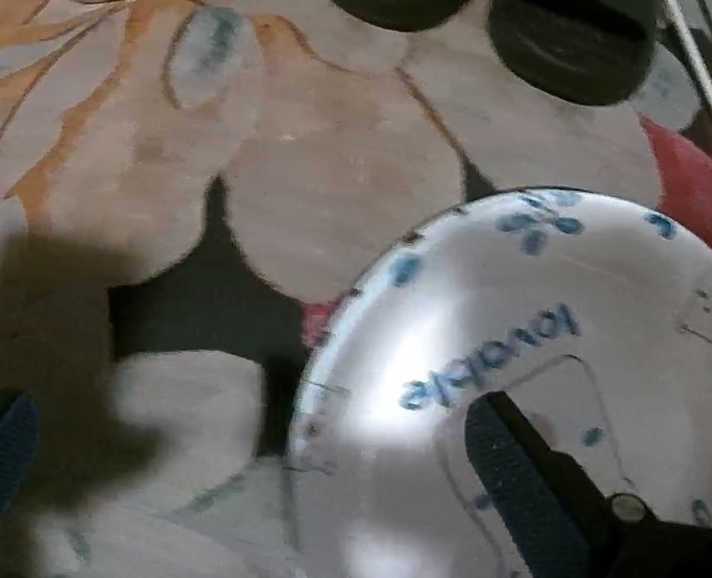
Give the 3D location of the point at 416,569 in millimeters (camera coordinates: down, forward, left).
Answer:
(99, 164, -26)

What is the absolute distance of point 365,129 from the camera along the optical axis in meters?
0.234

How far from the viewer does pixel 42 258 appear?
219 mm

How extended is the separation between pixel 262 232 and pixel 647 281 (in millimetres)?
163

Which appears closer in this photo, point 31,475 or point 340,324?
point 340,324

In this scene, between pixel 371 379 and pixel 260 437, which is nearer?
pixel 371 379

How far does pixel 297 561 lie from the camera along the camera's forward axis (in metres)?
0.136

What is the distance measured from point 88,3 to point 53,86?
0.068 metres

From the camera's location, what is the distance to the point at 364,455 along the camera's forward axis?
0.169 meters

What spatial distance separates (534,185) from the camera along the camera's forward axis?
0.226 metres

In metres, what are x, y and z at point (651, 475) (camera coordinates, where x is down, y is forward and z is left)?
(0.074, 0.172, -0.122)

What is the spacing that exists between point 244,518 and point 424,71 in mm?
223

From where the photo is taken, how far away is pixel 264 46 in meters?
0.246

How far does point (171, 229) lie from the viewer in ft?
0.729

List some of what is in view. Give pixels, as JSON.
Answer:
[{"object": "white cable", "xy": [704, 77]}]

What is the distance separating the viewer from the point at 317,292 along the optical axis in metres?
0.216

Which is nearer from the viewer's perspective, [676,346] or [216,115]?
[676,346]

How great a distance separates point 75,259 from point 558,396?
221 millimetres
